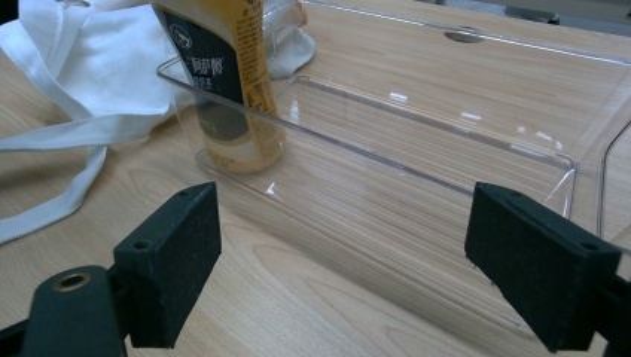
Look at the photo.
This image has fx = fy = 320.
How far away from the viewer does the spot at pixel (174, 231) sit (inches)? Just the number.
2.8

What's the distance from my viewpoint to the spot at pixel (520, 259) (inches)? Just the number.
3.1

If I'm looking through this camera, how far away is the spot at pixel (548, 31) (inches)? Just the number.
15.9

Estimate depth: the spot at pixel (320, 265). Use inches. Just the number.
7.5

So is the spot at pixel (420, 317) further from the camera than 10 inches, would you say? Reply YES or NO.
NO

